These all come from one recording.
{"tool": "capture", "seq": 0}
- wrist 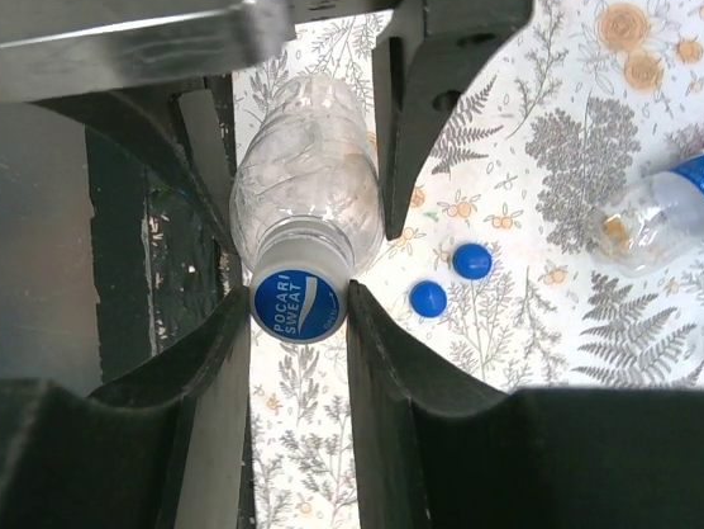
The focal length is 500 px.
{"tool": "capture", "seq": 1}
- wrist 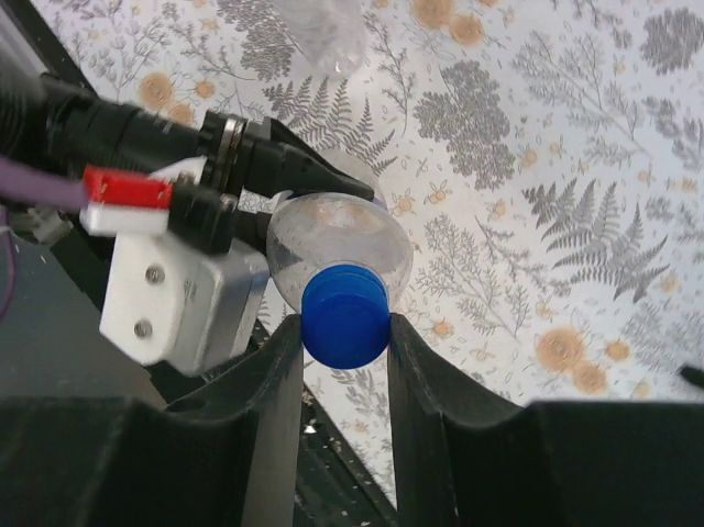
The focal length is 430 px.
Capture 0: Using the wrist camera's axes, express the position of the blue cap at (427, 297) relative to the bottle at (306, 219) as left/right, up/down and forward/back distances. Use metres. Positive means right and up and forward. [0.101, -0.060, 0.254]
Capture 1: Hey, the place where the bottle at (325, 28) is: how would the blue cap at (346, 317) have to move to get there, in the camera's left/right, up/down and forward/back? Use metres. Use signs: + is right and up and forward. [-0.025, 0.264, 0.306]
